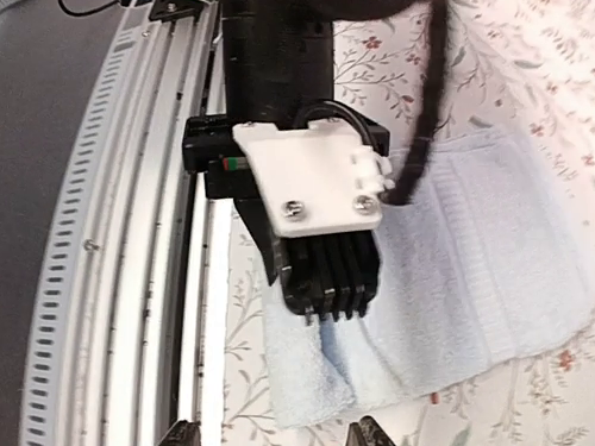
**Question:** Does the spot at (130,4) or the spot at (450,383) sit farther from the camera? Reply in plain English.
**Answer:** The more distant is the spot at (130,4).

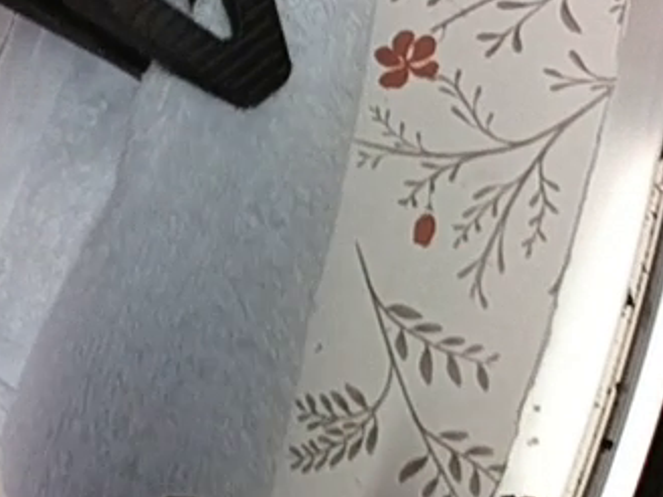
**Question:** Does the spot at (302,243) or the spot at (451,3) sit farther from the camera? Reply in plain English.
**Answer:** The more distant is the spot at (451,3).

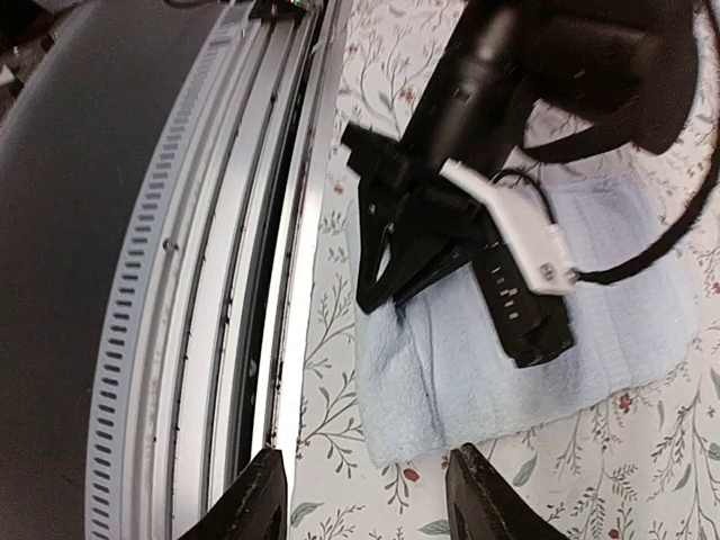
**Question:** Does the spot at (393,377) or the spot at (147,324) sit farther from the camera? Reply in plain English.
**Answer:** The more distant is the spot at (147,324).

